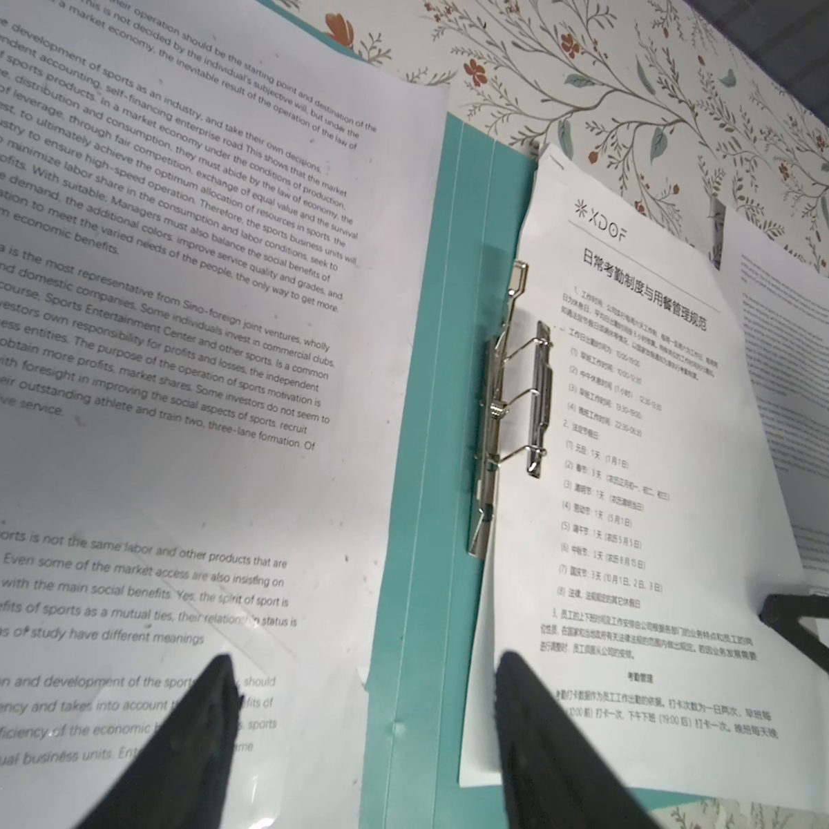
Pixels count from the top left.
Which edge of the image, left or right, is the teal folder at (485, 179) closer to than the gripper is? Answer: right
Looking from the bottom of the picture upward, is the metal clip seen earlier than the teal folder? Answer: yes
